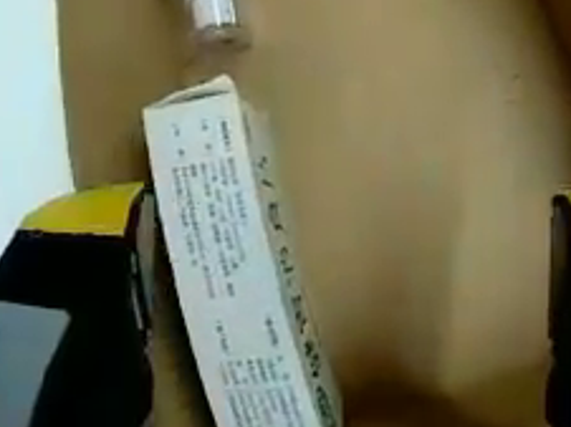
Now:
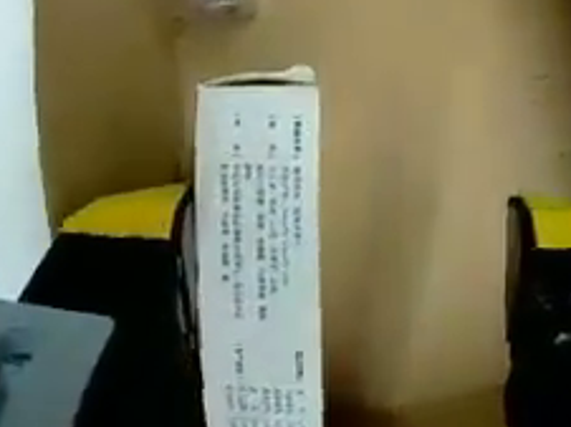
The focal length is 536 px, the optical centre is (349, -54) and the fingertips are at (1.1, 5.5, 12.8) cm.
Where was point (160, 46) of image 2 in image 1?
[168, 76]
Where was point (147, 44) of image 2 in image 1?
[157, 73]
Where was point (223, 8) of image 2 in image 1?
[220, 39]
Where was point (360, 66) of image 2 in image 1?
[348, 81]
